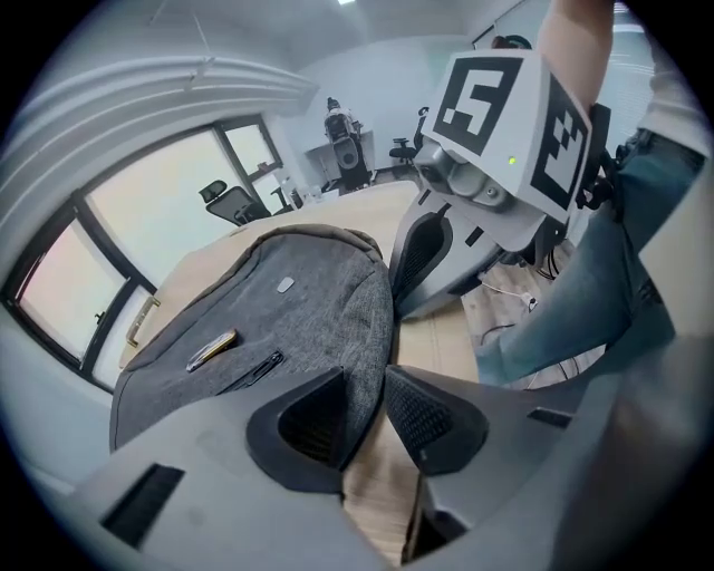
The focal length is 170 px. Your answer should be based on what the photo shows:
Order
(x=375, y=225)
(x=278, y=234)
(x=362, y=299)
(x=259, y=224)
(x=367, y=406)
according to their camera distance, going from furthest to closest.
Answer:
(x=259, y=224)
(x=375, y=225)
(x=278, y=234)
(x=362, y=299)
(x=367, y=406)

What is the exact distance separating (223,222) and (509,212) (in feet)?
7.12

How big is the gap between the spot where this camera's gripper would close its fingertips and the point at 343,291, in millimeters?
76

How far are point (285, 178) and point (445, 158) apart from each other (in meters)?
1.68

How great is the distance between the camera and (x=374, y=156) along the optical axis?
2.67 m

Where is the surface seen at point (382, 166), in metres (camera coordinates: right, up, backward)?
(0.413, 2.274, -2.795)

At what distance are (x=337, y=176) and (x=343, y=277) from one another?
3.64m

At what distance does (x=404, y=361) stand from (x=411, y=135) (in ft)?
11.45

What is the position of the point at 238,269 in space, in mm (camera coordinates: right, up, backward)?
(-205, 28, -246)

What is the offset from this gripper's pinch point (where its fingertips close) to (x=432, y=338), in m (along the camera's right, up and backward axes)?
(0.060, 0.003, -0.039)

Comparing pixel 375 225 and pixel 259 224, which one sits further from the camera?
pixel 259 224

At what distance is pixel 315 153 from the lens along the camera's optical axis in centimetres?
257.8

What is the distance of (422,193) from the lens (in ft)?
0.42

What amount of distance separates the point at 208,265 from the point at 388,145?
3.32m

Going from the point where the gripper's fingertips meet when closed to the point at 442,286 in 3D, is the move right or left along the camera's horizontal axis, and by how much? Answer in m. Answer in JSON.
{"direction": "right", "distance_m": 0.048}

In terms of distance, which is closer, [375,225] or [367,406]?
[367,406]

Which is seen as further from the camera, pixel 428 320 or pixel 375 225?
pixel 375 225

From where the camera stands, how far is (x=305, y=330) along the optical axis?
0.15 metres

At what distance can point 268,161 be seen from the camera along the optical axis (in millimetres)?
1973

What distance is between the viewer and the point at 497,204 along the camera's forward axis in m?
0.07

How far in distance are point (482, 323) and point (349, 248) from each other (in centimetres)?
97.6

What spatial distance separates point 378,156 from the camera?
2.66 m

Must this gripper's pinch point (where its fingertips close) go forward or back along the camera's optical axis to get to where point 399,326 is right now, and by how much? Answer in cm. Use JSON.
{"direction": "forward", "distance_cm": 5.7}

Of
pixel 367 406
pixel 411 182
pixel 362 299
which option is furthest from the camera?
pixel 411 182

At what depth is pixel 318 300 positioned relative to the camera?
0.17m

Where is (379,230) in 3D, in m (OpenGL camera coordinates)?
(0.035, 0.100, -0.291)

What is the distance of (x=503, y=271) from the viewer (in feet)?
3.22
